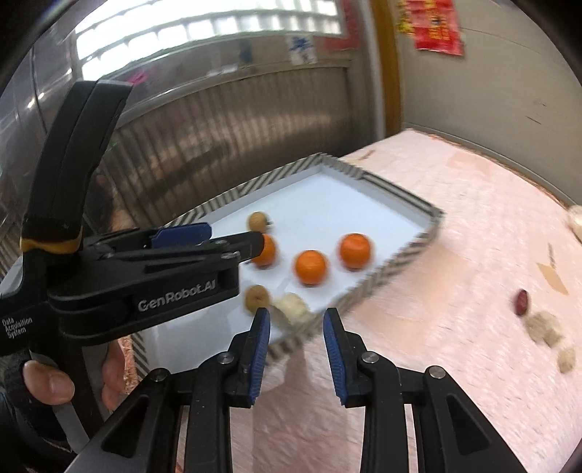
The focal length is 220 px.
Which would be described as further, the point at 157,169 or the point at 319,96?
the point at 319,96

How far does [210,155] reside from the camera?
0.38m

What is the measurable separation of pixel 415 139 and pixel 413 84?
0.29 metres

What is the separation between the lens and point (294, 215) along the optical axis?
0.28m

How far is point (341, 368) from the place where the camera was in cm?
7.5

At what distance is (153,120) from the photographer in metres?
0.27

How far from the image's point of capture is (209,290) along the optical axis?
0.270 feet

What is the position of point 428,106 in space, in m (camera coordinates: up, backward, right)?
(0.497, -0.503, 0.445)

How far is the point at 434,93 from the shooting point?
45.4 centimetres

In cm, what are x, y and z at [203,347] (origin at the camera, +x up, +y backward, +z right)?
(-7.9, -17.8, -7.9)

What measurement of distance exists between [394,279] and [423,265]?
0.126ft

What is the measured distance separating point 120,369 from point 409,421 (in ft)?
0.61

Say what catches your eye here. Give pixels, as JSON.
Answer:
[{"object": "dark red fruit", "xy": [521, 302]}]

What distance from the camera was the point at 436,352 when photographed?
13.9 cm

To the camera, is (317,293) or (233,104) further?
(233,104)

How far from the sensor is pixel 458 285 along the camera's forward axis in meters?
0.17

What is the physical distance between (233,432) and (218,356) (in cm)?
10.8

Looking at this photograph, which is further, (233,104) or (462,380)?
(233,104)
